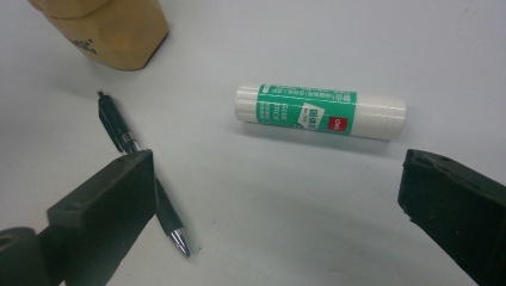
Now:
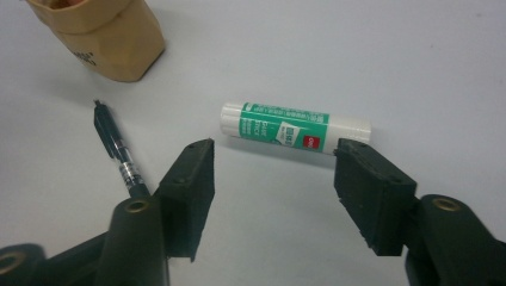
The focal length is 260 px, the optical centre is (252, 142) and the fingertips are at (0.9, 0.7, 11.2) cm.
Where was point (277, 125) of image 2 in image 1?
[299, 107]
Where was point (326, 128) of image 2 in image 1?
[354, 108]
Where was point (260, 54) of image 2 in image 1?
[272, 31]
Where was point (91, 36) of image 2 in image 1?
[88, 20]
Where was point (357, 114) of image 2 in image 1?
[384, 92]
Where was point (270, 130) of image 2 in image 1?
[291, 113]
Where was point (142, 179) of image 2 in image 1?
[154, 173]
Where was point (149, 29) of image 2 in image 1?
[151, 10]
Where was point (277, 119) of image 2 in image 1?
[298, 101]
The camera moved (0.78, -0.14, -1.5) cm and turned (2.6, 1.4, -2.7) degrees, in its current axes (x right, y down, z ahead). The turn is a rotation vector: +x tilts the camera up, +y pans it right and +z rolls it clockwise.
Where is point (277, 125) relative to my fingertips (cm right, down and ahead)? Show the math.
Match in image 1: (299, 107)
Lens distortion: small
Without the rotation = (299, 107) rotated by (-2.6, -1.4, 2.7) degrees = (294, 121)
Parallax in x = 294 - 277 = 17 px
Pixels from centre = 294 - 252 = 42 px
Depth = (focal length · move right - pixels from centre · move ahead) / parallax = (260 · 0.78 - 42 · (-1.5)) / 17 = (202.8 - (-63)) / 17 = 265.8 / 17 = 15.6 cm
Right of the camera = (x - centre x) · depth / focal length = (277 - 252) · 15.6 / 260 = 1.5 cm
Down from the camera = (y - centre y) · depth / focal length = (125 - 142) · 15.6 / 260 = -1.0 cm
From the fingertips = (right, down, depth) - fingertips = (1.5, -1.0, 15.6) - (0.9, 0.7, 11.2) = (0.6, -1.7, 4.4) cm
Between the fingers? no
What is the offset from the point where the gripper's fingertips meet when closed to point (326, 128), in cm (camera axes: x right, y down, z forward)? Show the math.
Match in image 1: (354, 108)
Lens distortion: small
Without the rotation = (354, 108) rotated by (-2.6, -1.4, 2.7) degrees = (347, 125)
Parallax in x = 347 - 326 = 21 px
Pixels from centre = 347 - 252 = 95 px
Depth = (focal length · move right - pixels from centre · move ahead) / parallax = (260 · 0.78 - 95 · (-1.5)) / 21 = (202.8 - (-142.5)) / 21 = 345.3 / 21 = 16.4 cm
Right of the camera = (x - centre x) · depth / focal length = (326 - 252) · 16.4 / 260 = 4.7 cm
Down from the camera = (y - centre y) · depth / focal length = (128 - 142) · 16.4 / 260 = -0.9 cm
From the fingertips = (right, down, depth) - fingertips = (4.7, -0.9, 16.4) - (0.9, 0.7, 11.2) = (3.8, -1.6, 5.2) cm
Between the fingers? no
